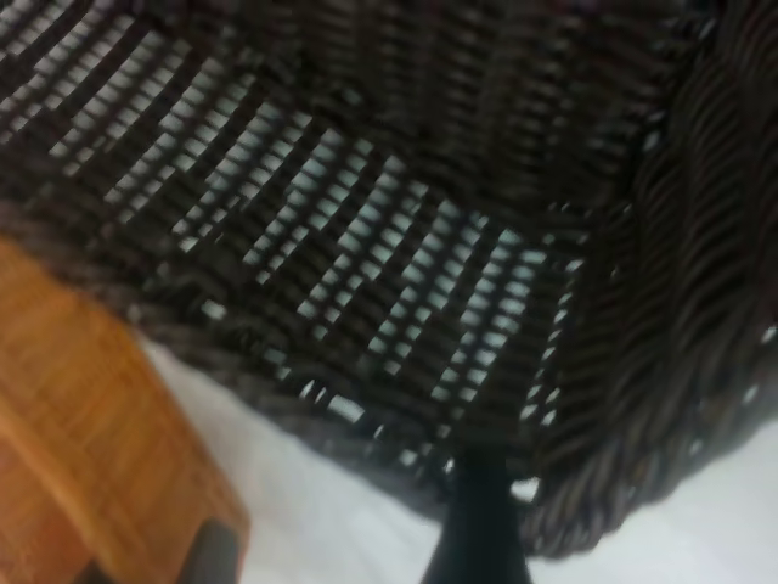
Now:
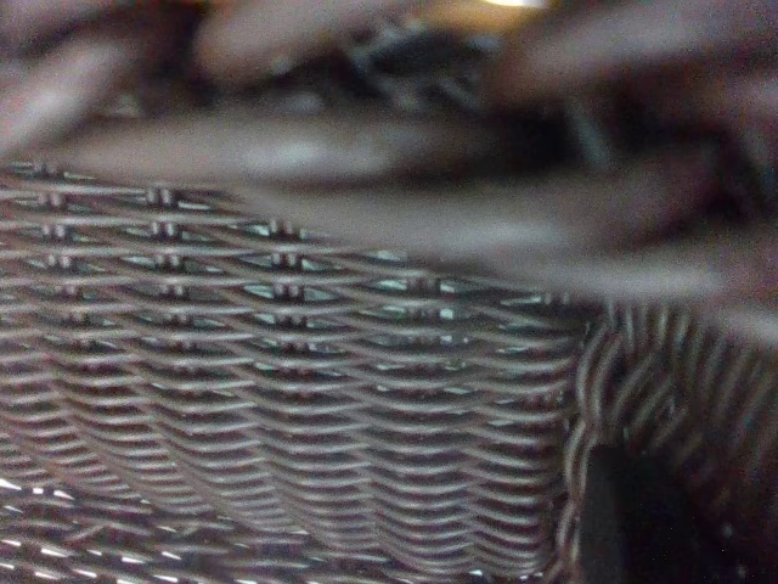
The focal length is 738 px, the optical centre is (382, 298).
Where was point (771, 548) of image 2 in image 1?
on the gripper
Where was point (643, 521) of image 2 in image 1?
on the gripper
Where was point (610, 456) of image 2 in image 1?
on the gripper
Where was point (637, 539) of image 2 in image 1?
on the gripper
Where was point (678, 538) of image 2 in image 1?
on the gripper
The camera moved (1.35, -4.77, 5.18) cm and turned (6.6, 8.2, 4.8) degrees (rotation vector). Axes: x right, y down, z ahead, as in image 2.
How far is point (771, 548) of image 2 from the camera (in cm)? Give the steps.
In image 1: it moves with the camera, so can't triangulate
Depth by eye ≈ 10.3 cm
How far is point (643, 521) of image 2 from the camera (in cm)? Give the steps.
In image 1: it moves with the camera, so can't triangulate
Depth by eye ≈ 9.8 cm
